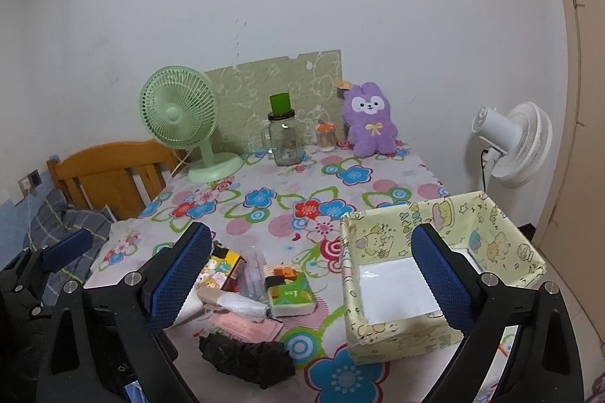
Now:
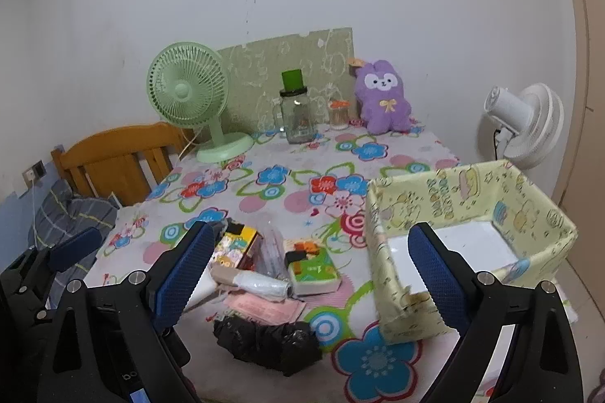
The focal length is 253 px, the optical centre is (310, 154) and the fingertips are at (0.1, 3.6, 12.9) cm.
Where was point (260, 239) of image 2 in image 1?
[243, 262]
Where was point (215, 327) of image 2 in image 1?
[200, 343]
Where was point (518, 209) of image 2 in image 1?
[491, 240]
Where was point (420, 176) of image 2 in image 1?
[392, 209]
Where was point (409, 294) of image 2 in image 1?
[365, 325]
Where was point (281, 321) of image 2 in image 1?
[260, 339]
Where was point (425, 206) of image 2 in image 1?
[399, 236]
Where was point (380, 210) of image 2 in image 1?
[352, 242]
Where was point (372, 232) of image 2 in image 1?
[342, 264]
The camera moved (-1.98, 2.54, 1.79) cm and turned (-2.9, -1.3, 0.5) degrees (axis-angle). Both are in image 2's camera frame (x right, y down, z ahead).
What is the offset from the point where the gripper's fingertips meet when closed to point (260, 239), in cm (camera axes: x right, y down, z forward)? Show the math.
Match in image 1: (243, 262)
Lens distortion: small
With the camera's turn undone = (243, 262) rotated by (2.9, 1.3, -0.5) degrees = (251, 247)
Shift in x = 251 − 260 = -9 px, too small to triangulate
Estimated depth ≈ 31.7 cm
Right of the camera ≈ -6.7 cm
Down from the camera ≈ 11.2 cm
From the fingertips = (right, down, depth) − fingertips = (-6.7, 11.2, 31.7) − (0.1, 3.6, 12.9) = (-6.8, 7.6, 18.8) cm
If I closed now, would that point be between the fingertips? no
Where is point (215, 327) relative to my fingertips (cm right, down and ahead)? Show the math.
Match in image 1: (200, 343)
Lens distortion: too large to triangulate
Estimated depth ≈ 19.6 cm
Right of the camera ≈ -9.6 cm
Down from the camera ≈ 17.3 cm
From the fingertips = (right, down, depth) − fingertips = (-9.6, 17.3, 19.6) − (0.1, 3.6, 12.9) = (-9.7, 13.7, 6.7) cm
If I closed now, would that point be between the fingertips? no
